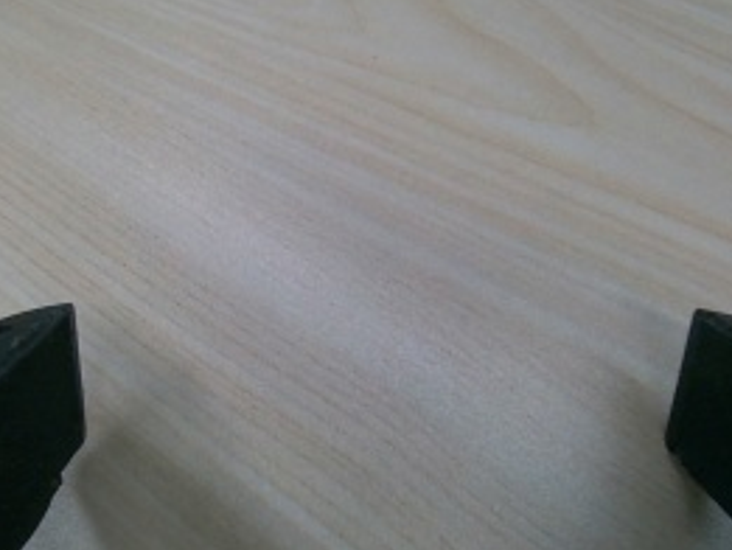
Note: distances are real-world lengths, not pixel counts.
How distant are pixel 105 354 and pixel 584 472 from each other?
0.081 metres

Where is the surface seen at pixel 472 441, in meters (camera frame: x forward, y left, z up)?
(0.099, -0.017, -0.027)

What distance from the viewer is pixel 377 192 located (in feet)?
0.397

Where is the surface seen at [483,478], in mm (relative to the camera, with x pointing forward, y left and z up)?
(96, -18, -32)

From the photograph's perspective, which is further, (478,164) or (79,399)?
(478,164)

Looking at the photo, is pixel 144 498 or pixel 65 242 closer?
pixel 144 498

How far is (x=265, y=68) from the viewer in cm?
13.6

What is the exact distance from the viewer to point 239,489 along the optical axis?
93 mm

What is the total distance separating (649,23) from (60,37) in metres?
0.138

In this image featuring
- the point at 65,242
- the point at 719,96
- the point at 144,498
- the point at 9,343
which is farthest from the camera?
the point at 719,96

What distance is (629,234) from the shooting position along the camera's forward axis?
119 millimetres

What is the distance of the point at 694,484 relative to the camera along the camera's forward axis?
0.098 meters

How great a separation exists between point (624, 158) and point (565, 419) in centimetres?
5.7

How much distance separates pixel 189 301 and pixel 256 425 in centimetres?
2.6

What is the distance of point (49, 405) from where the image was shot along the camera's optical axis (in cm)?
7.4

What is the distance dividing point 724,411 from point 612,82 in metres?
0.083

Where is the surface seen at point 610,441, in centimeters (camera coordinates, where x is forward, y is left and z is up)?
(10.0, -3.9, -2.7)

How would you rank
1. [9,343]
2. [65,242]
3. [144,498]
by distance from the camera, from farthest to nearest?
[65,242] > [144,498] > [9,343]

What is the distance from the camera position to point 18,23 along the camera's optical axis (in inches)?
5.51

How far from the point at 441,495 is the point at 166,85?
0.102 m

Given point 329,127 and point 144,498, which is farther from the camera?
point 329,127

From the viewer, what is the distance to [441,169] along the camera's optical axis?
0.408 feet

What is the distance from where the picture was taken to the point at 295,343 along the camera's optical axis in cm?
10.5
